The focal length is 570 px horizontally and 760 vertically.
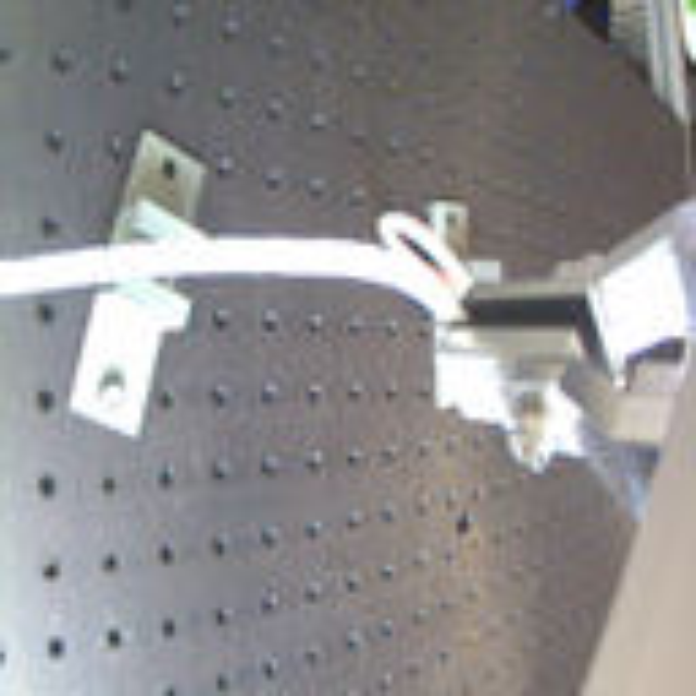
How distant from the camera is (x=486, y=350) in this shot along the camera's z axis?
125mm

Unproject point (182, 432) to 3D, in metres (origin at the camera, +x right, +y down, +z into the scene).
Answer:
(-0.067, 0.027, 0.230)

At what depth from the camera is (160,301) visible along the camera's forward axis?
196mm

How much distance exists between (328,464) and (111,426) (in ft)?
0.353

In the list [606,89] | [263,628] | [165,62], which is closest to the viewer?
[165,62]

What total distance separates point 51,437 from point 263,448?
94 mm

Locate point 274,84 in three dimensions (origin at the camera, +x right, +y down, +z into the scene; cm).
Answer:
(-3.2, -9.3, 25.7)

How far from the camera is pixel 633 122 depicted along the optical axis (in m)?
0.505

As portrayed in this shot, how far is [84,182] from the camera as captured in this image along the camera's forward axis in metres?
0.204

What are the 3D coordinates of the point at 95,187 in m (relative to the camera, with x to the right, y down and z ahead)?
(-0.097, -0.047, 0.207)

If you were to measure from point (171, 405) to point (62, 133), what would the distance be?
9.3 centimetres

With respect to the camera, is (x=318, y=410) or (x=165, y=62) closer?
(x=165, y=62)

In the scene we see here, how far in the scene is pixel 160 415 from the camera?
0.734 ft

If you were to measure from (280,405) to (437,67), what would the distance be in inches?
7.17

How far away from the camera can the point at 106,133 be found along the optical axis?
209mm

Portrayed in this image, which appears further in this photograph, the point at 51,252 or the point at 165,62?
the point at 165,62

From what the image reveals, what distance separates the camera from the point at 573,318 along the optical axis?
120mm

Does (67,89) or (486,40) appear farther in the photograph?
(486,40)

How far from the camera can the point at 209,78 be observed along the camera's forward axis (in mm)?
237

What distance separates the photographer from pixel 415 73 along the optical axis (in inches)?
12.36

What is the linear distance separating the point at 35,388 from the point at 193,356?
66 millimetres

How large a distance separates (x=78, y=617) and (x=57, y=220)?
11.6 cm

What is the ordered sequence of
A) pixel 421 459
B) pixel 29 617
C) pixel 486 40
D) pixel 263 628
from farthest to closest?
1. pixel 486 40
2. pixel 421 459
3. pixel 263 628
4. pixel 29 617
